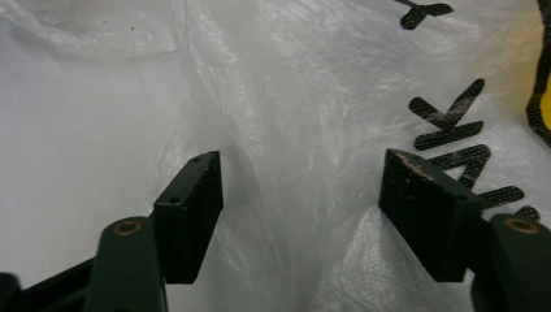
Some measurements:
| the point at column 294, row 22 camera range (mm) | 144 |
| less depth (the point at column 528, row 190 vs the point at column 186, row 65) | point at column 528, row 190 |
| the point at column 347, row 104-the point at column 46, row 27 closer to camera | point at column 347, row 104 |
| true distance the point at column 46, row 27 to the point at column 57, row 139 (mm) | 74 |
| the point at column 57, row 139 camera depth (mm) | 129 |
| the point at column 44, row 159 range from camera (mm) | 126 |
